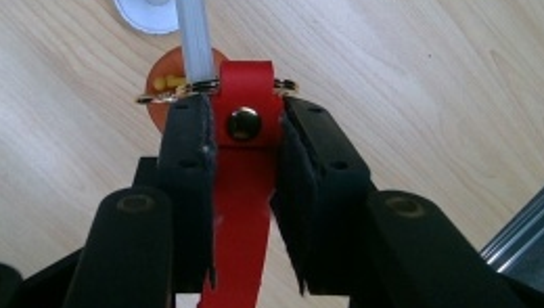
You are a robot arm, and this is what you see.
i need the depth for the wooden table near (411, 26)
The wooden table near (411, 26) sits about 352 mm away.

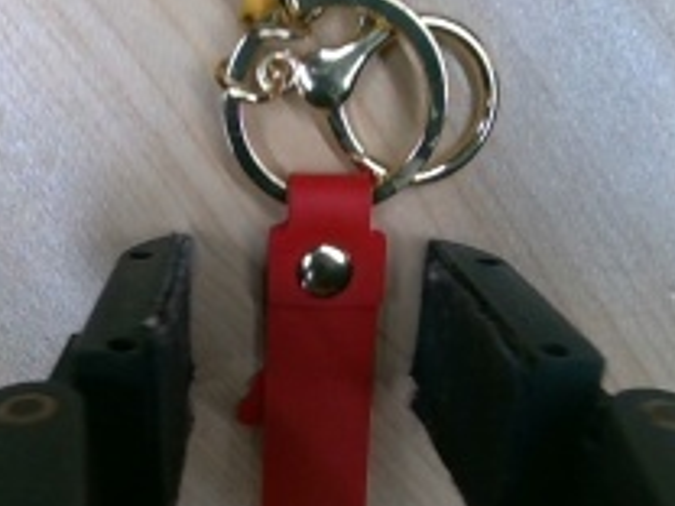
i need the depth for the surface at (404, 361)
The surface at (404, 361) sits about 113 mm away.

